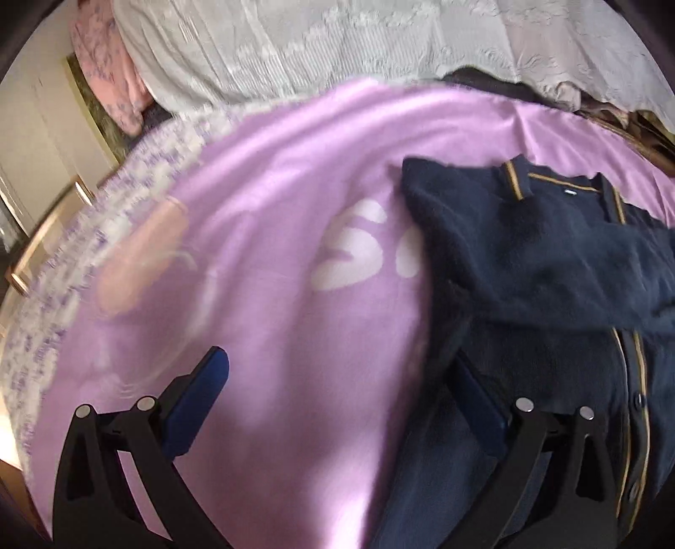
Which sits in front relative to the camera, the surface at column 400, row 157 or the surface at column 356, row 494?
The nearer one is the surface at column 356, row 494.
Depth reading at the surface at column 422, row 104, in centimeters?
The surface at column 422, row 104 sits about 26.0 cm away.
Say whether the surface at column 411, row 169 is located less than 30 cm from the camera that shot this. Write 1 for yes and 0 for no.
1
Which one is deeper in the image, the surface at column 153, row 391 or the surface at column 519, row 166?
The surface at column 519, row 166 is the more distant one.
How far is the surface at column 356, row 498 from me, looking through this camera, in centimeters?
It's about 7.7 cm away.
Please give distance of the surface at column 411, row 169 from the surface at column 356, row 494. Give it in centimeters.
They're about 20.2 cm apart.
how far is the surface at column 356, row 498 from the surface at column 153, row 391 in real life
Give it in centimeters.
It's about 13.4 cm.
